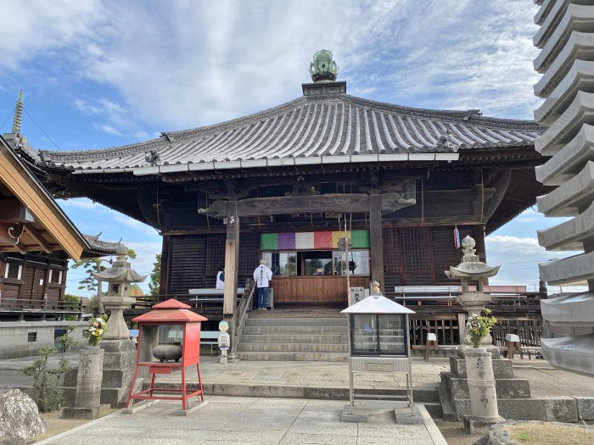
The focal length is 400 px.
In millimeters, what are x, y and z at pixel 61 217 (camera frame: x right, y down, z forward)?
(-2879, -62, 4840)

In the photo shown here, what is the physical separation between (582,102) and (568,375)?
8856 mm

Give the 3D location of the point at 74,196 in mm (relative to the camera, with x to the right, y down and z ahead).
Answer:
(-8182, -966, 14539)

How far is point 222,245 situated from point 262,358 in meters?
6.05

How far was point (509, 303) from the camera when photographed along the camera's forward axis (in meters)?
12.4

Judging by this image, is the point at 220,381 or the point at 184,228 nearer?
the point at 220,381

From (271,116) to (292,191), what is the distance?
7.72 metres

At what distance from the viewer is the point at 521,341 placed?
12.9 m

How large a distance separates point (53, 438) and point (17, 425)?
0.56 meters

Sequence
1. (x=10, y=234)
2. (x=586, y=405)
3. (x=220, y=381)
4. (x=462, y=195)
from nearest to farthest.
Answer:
(x=10, y=234) → (x=586, y=405) → (x=220, y=381) → (x=462, y=195)

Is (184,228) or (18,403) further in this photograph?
(184,228)

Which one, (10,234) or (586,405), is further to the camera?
(586,405)

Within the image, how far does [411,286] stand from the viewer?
1288cm

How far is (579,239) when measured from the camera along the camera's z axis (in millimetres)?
1931

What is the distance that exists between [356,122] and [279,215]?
511 centimetres

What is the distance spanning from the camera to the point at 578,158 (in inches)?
75.3

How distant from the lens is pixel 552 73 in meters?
2.22

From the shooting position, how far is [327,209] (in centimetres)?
1194

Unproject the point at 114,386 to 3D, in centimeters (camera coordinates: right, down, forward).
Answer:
(-336, 301, 727)

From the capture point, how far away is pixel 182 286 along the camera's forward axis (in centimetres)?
1564

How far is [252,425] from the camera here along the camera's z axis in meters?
5.57

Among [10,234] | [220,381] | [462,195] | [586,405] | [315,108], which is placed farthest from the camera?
[315,108]

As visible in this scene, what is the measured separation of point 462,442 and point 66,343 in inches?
290
